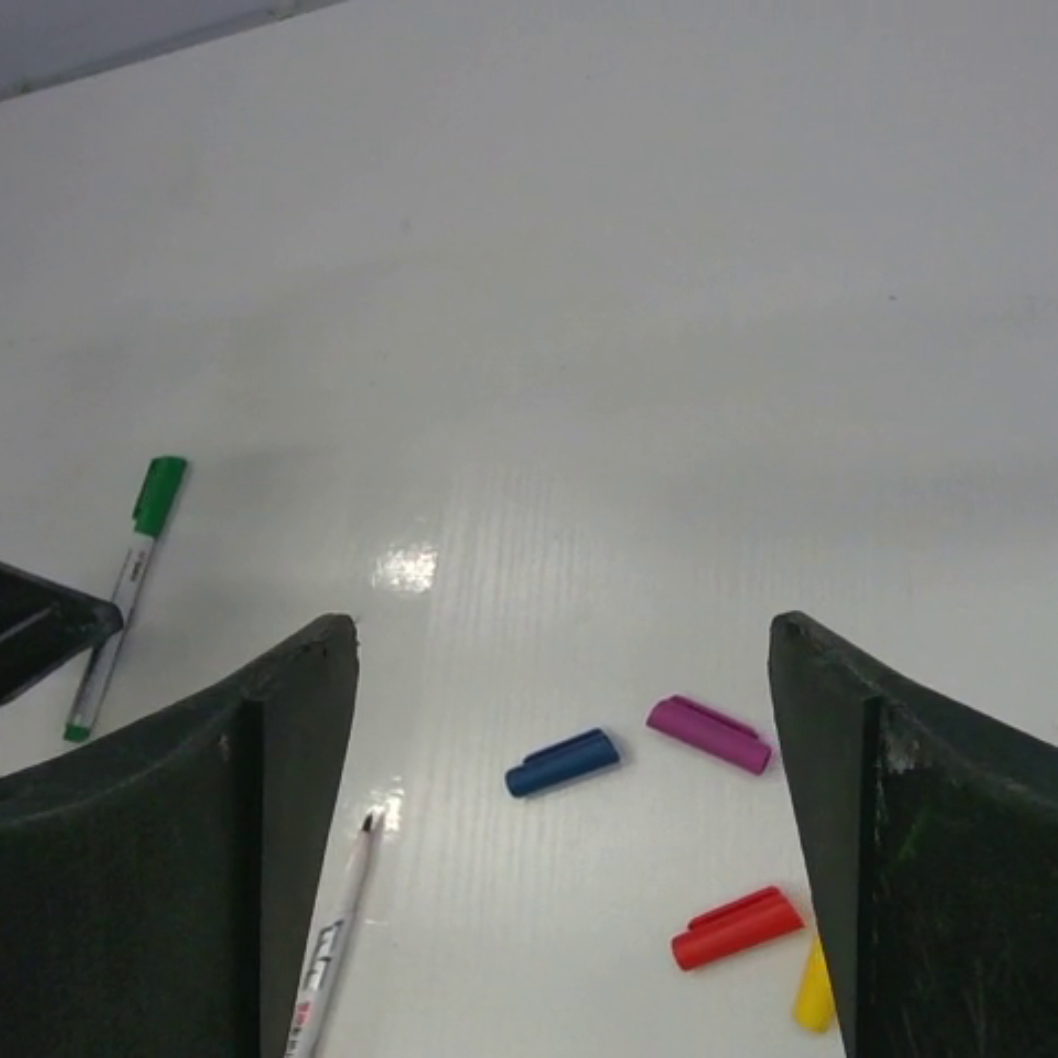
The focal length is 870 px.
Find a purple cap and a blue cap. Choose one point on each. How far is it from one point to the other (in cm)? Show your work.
Purple cap: at (677, 717), depth ≈ 29.5 cm
Blue cap: at (589, 750), depth ≈ 30.2 cm
Difference in the image plane ≈ 3.3 cm
Depth difference = 30.2 - 29.5 = 0.7 cm
Straight-line distance = √(difference in the image plane² + depth difference²) = √(3.3² + 0.7²) = 3.4 cm
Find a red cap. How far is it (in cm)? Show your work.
Position in the image: (761, 915)
Opposite edges: (673, 954), (790, 905)
Apparent size = √((790 - 673)² + (954 - 905)²) = 127 px
Actual size ≈ 4.1 cm
Distance = focal length · actual size / apparent size = 870 · 4.1 / 127 = 28.1 cm
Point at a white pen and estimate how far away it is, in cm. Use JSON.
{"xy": [316, 992], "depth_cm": 31.1}
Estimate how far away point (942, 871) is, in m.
0.081
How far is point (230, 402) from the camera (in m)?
0.432
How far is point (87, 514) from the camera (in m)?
0.442
